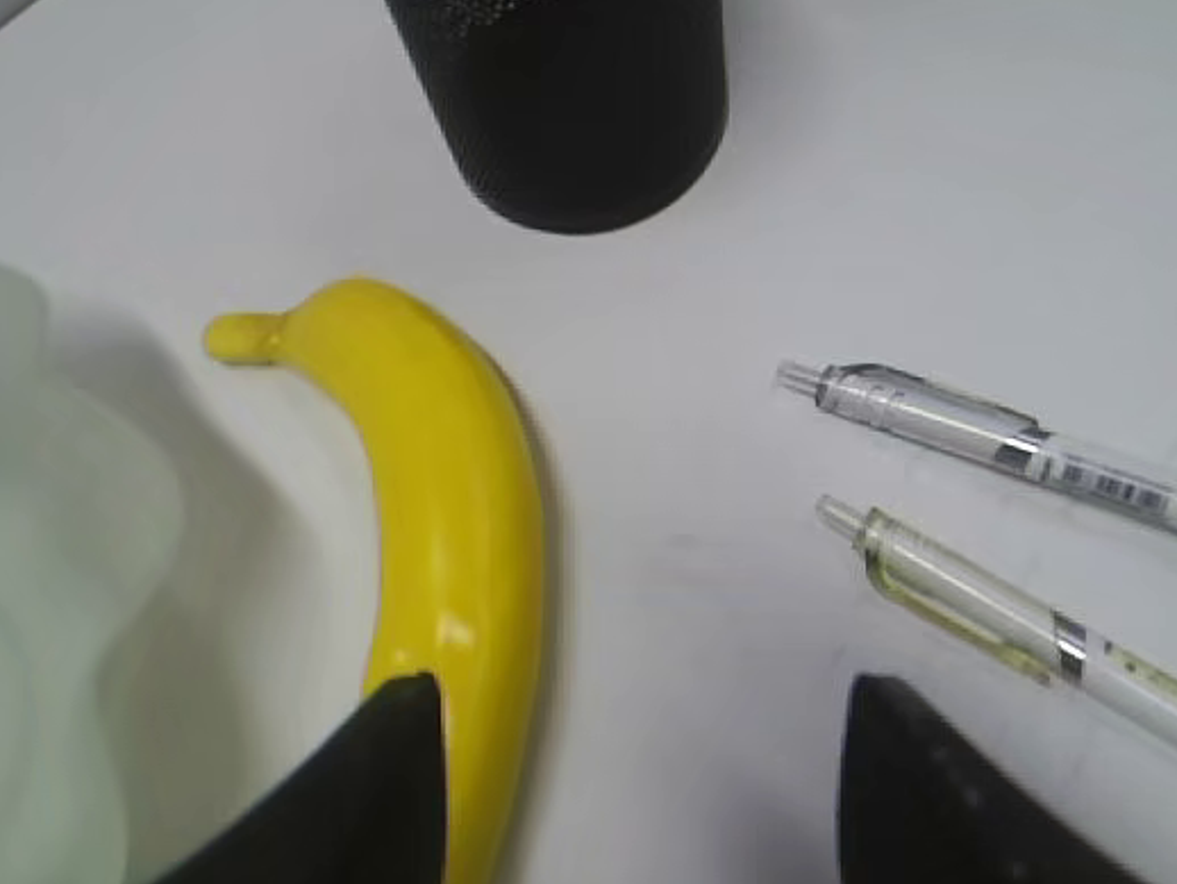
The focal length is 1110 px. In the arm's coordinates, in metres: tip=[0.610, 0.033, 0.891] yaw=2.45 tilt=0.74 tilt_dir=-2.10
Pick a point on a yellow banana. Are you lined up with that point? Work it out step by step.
Yellow banana: pixel (453, 523)
Where the gripper would land if it went straight down: (712, 830)
Gap right in the picture ≈ -0.051 m
Gap up in the picture ≈ 0.059 m
Picture right, in the arm's axes = (cos(yaw), sin(yaw)) = (cos(2.45), sin(2.45)) = (-0.770, 0.638)
Picture up, in the arm's axes = (-sin(yaw), cos(yaw)) = (-0.638, -0.770)
Move = gap right × picture right + gap up × picture up = -0.051 × (-0.770, 0.638) + 0.059 × (-0.638, -0.770) = (0.002, -0.078) m
Target = tip + move = (0.610, 0.033) + (0.002, -0.078) = (0.612, -0.045) m
Length of the move = √(0.002² + (-0.078)²) = 0.078 m
Lined up (within 0.02 m)? 0.078 ≥ 0.02, so no
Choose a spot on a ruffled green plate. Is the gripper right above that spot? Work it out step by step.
Ruffled green plate: pixel (1, 637)
Where the gripper would land if it went straight down: (712, 830)
Gap right in the picture ≈ -0.168 m
Gap up in the picture ≈ 0.043 m
Picture right, in the arm's axes = (cos(yaw), sin(yaw)) = (cos(2.45), sin(2.45)) = (-0.770, 0.638)
Picture up, in the arm's axes = (-sin(yaw), cos(yaw)) = (-0.638, -0.770)
Move = gap right × picture right + gap up × picture up = -0.168 × (-0.770, 0.638) + 0.043 × (-0.638, -0.770) = (0.102, -0.140) m
Target = tip + move = (0.610, 0.033) + (0.102, -0.140) = (0.712, -0.107) m
Length of the move = √(0.102² + (-0.140)²) = 0.173 m
Lined up (within 0.02 m)? 0.173 ≥ 0.02, so no
